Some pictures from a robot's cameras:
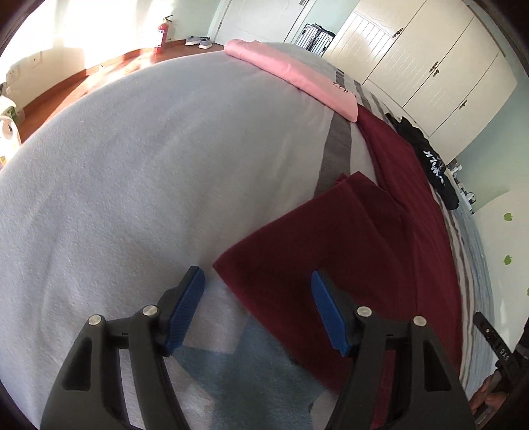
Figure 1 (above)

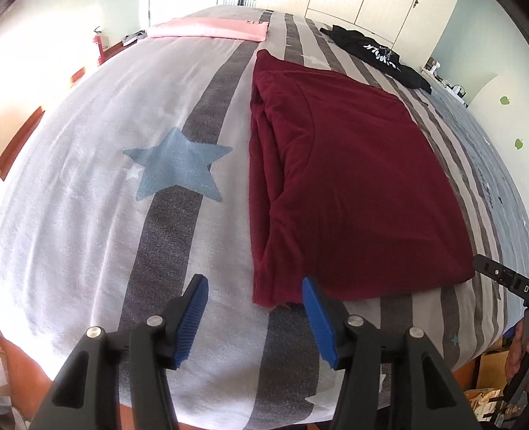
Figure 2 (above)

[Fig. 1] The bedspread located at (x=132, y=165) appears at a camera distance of 110 millimetres.
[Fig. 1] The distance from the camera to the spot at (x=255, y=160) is 156 millimetres.
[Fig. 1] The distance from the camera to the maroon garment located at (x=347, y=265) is 131 millimetres.
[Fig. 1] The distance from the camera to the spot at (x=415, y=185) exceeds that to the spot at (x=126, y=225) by 197 millimetres.
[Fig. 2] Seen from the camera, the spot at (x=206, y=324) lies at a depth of 120 millimetres.
